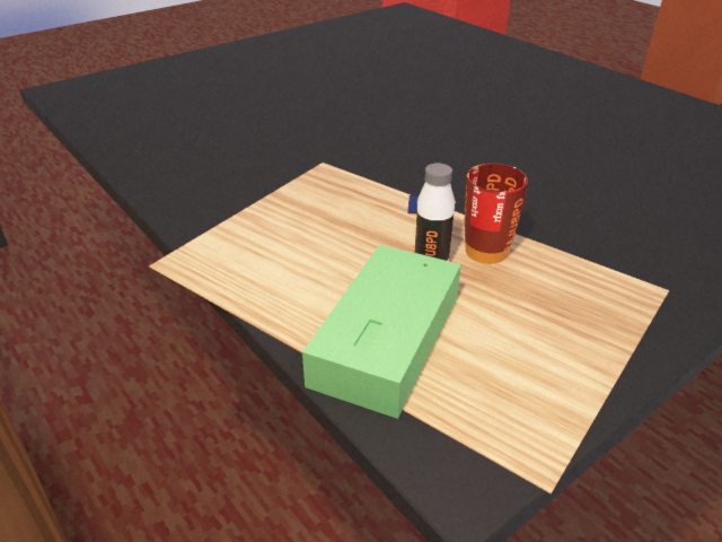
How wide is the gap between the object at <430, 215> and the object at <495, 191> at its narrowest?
0.9 inches.

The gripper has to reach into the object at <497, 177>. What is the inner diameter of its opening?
2.6 inches.

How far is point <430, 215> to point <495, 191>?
4.7 inches.

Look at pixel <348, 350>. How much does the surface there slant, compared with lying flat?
1 deg.

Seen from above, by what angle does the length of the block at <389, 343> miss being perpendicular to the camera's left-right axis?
24 deg.

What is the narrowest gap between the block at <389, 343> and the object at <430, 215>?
1.1 inches.

